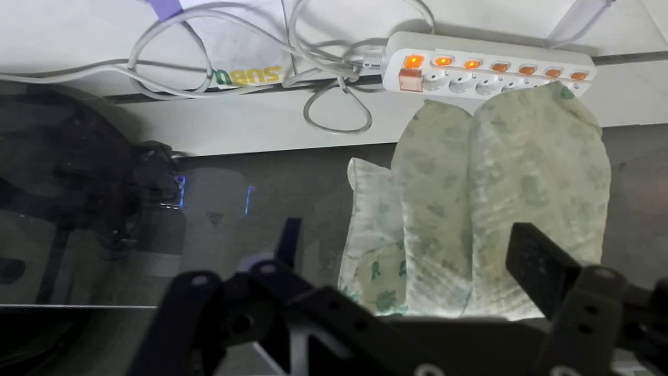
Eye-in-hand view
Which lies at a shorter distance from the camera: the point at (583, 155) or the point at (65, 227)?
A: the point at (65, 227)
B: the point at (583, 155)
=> B
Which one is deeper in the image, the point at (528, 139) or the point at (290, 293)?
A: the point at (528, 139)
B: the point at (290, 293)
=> A
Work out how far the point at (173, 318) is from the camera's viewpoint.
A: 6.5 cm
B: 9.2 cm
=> B
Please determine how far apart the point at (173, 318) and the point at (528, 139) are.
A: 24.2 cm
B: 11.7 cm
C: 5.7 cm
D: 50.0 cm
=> A
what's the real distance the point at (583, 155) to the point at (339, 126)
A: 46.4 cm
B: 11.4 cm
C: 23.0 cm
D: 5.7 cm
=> A
